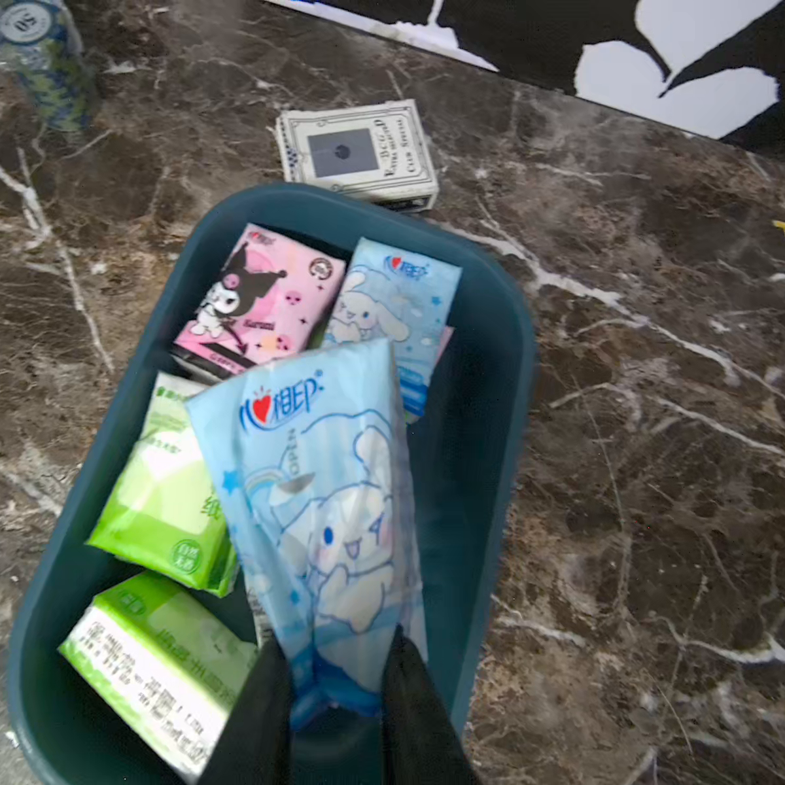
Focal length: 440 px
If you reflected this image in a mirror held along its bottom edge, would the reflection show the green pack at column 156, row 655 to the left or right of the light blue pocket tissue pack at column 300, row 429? Left.
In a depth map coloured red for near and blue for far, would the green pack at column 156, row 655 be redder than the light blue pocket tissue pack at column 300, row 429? No.
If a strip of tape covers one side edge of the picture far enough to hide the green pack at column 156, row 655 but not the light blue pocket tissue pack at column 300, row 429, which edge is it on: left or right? Left.
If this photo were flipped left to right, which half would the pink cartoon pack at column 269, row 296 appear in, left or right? Right.
